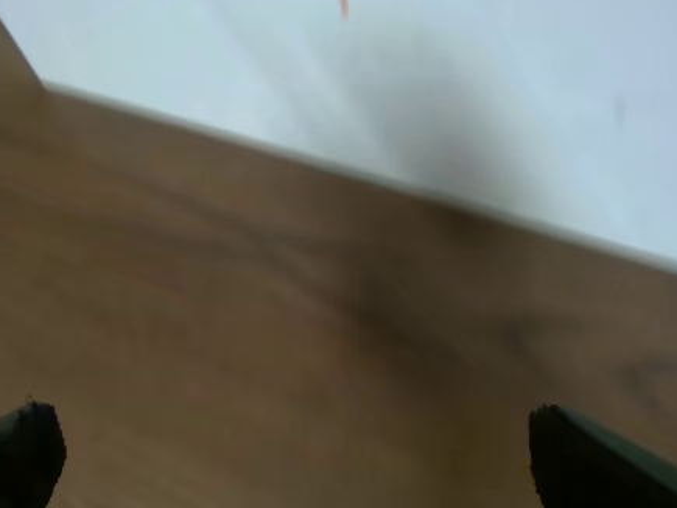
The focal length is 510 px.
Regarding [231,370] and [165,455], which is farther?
[231,370]

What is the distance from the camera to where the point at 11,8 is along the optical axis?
442 millimetres

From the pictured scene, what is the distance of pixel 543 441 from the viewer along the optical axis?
95 mm

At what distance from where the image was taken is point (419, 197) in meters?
0.445

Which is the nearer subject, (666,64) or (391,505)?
(666,64)

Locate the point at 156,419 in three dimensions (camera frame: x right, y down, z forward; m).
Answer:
(-0.131, 0.119, 0.351)

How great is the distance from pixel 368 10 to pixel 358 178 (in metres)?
0.158

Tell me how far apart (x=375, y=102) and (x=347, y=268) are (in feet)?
0.428

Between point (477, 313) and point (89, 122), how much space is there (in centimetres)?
40.9

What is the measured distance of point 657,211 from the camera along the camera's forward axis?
0.375m

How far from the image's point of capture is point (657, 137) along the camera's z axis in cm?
32.6

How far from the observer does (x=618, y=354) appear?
1.247 ft

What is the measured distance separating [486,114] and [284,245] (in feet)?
0.600

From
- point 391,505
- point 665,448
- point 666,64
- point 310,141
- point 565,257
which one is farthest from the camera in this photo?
point 310,141

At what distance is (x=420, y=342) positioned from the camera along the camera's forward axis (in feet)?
1.257

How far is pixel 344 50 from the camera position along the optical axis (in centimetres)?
35.5

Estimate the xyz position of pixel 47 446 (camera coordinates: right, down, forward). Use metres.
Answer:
(-0.054, 0.036, 0.088)

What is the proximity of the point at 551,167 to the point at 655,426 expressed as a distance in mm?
188

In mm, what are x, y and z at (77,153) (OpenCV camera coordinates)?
(-255, -98, 469)

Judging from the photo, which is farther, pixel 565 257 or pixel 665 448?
pixel 565 257

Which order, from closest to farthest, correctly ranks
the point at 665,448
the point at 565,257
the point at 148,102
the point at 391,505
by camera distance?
the point at 391,505 → the point at 665,448 → the point at 565,257 → the point at 148,102

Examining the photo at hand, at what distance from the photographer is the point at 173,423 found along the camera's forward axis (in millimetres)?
351

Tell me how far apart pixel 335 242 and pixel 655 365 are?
24.7 centimetres
